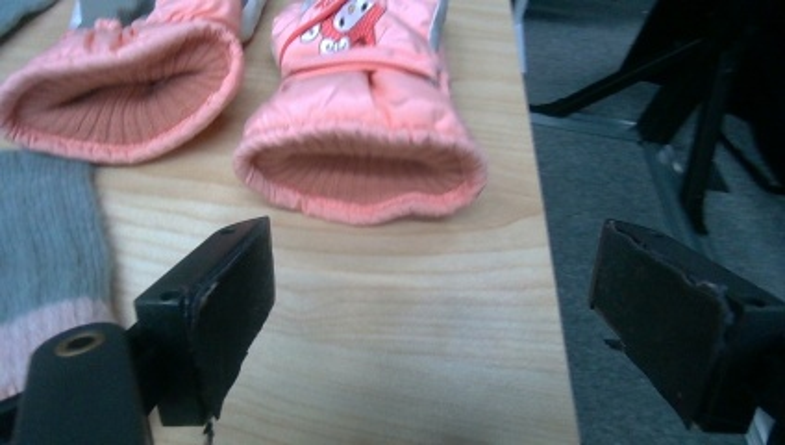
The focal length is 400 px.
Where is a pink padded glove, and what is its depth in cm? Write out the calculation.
Position in the image: (126, 88)
Edges: (121, 26), (121, 162)
Apparent size = 162 - 26 = 136 px
Actual size ~ 5.9 cm
Depth = focal length * actual size / apparent size = 400 * 5.9 / 136 = 17.4 cm
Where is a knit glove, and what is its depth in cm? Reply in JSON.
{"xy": [56, 269], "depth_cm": 14.1}
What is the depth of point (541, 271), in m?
0.172
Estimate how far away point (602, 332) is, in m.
0.822
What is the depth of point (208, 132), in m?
0.208
